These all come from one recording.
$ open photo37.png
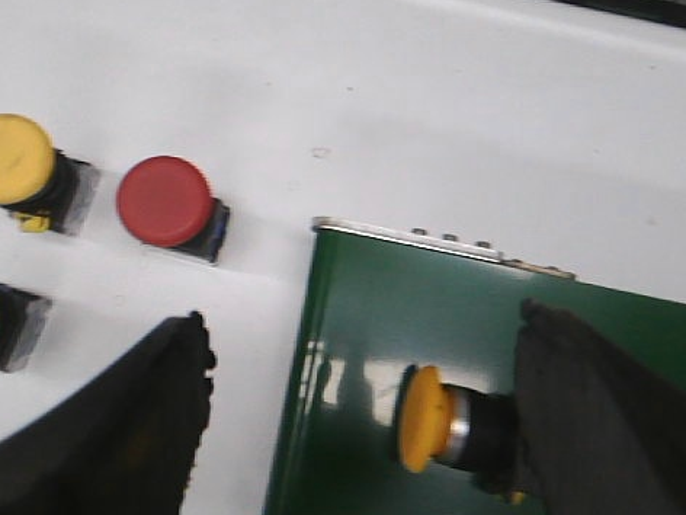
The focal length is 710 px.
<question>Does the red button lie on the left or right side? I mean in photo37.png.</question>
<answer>left</answer>
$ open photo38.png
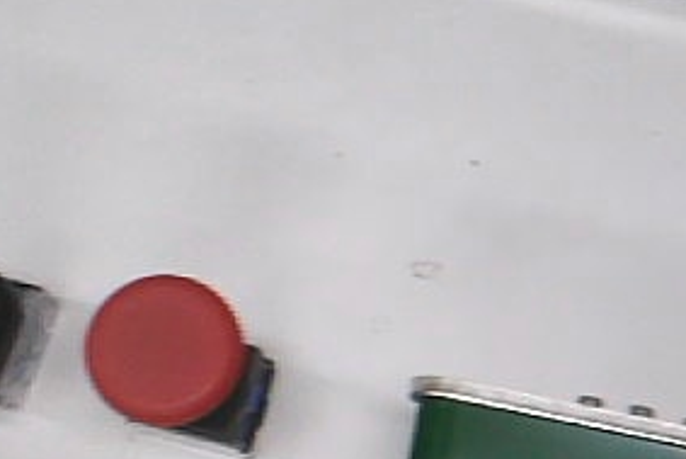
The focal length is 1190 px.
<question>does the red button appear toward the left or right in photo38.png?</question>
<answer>left</answer>
